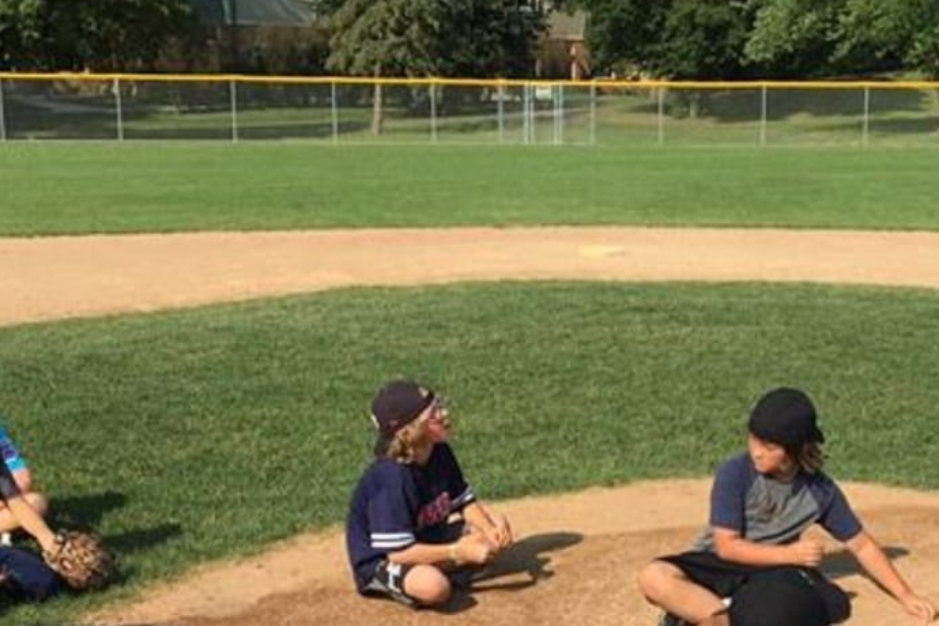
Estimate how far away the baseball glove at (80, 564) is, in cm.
577.7
